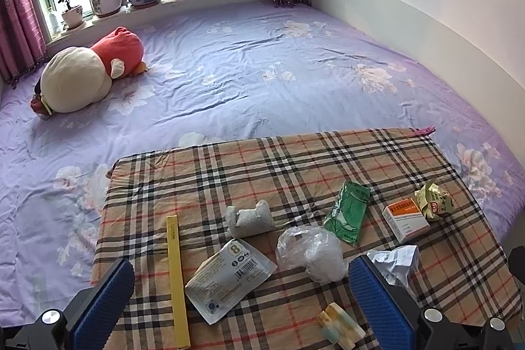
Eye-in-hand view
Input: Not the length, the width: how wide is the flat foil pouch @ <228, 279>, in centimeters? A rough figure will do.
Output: Looks like 5 cm.
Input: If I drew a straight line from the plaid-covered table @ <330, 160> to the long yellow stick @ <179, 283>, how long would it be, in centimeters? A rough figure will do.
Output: Roughly 28 cm.
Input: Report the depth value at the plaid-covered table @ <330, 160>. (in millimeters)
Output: 387 mm from the camera.
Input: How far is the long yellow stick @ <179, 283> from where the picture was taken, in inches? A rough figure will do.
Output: About 10 in from the camera.
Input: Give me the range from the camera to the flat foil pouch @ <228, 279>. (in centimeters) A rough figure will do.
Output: The flat foil pouch @ <228, 279> sits about 26 cm away.
